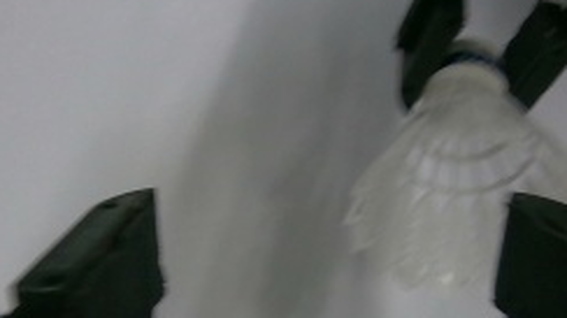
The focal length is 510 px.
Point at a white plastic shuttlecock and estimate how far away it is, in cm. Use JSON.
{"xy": [486, 142], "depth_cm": 13.6}
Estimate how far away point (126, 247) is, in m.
0.082
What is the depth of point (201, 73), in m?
0.259
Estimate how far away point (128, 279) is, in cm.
8.2
